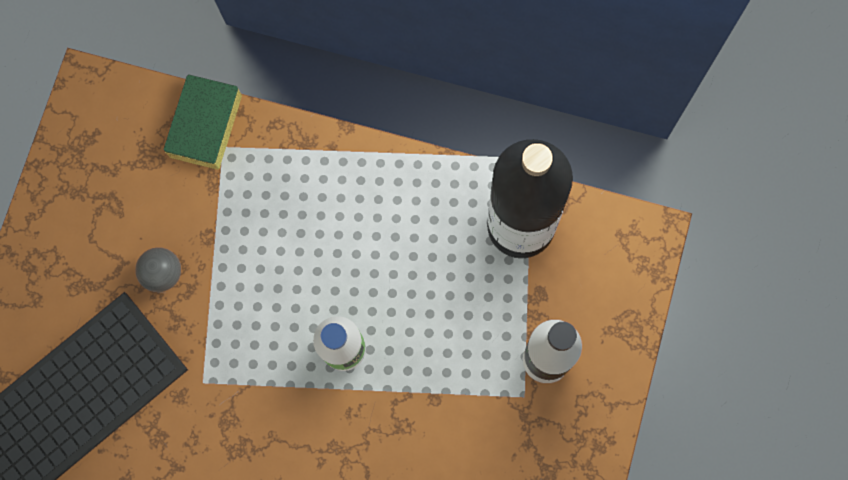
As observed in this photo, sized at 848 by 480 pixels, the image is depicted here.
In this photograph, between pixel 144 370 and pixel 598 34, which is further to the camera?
pixel 598 34

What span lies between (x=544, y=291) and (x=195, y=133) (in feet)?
1.616

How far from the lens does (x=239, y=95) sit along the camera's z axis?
1.541 m

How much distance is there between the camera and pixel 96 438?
1.453 meters

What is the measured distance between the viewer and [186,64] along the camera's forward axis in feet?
7.455

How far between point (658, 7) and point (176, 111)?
27.52 inches

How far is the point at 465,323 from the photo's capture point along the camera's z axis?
1.484 m

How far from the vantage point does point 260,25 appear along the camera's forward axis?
2.236 meters

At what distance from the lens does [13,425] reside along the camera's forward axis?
1459mm

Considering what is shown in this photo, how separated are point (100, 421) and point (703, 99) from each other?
1308mm

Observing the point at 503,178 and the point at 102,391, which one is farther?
the point at 102,391

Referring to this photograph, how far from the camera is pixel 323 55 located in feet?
7.442

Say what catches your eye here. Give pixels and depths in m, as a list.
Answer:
- keyboard [83,392]: 1.462 m
- bottle [528,197]: 1.249 m

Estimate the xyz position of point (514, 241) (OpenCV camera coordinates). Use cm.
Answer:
(10.9, 0.2, 140.8)

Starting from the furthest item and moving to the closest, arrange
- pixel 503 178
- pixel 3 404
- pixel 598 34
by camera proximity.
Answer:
pixel 598 34 > pixel 3 404 > pixel 503 178

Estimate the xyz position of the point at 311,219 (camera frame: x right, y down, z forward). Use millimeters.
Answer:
(-146, -27, 1518)

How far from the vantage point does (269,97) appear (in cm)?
225.3

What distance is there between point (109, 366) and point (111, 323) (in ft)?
0.177
